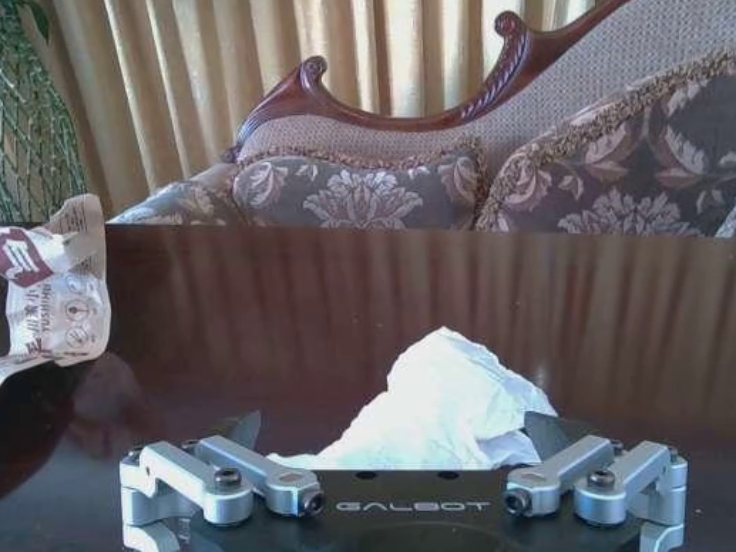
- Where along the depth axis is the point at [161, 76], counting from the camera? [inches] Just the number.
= 92.9
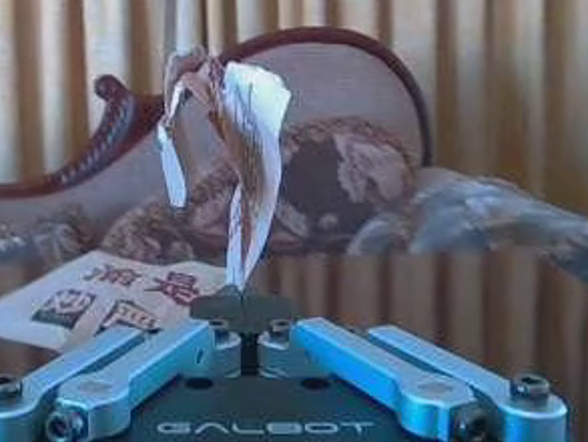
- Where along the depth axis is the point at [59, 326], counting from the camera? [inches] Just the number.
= 24.2
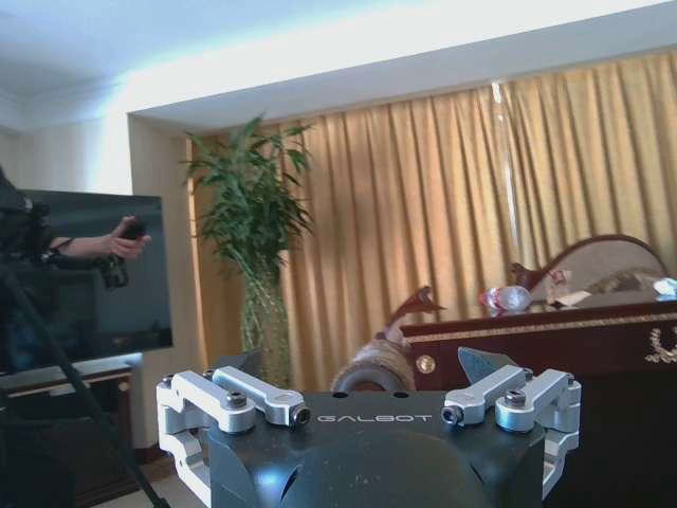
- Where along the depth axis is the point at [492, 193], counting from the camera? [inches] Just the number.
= 121.4
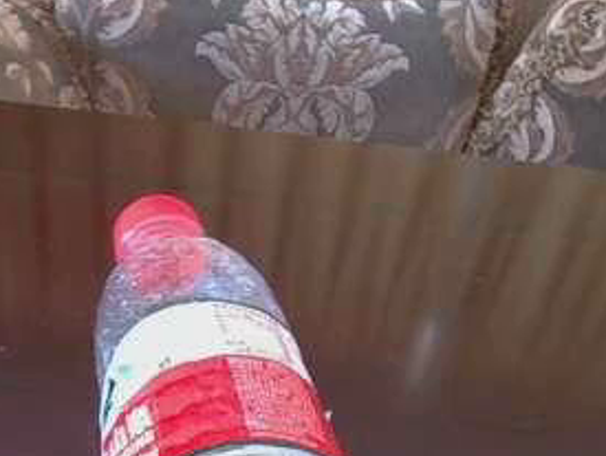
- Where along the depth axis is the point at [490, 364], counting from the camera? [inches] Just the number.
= 13.2
